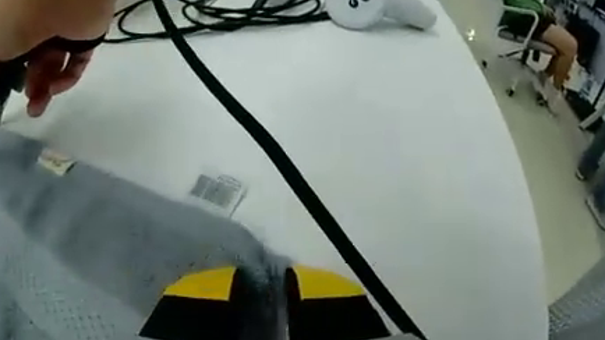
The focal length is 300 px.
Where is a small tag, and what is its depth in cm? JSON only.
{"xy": [216, 190], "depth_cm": 16.0}
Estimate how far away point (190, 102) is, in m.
0.21
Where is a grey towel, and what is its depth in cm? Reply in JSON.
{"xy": [48, 271], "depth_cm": 11.5}
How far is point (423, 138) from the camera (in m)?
0.19
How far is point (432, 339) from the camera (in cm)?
9.7
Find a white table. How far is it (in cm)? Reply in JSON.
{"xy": [427, 145], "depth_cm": 18.3}
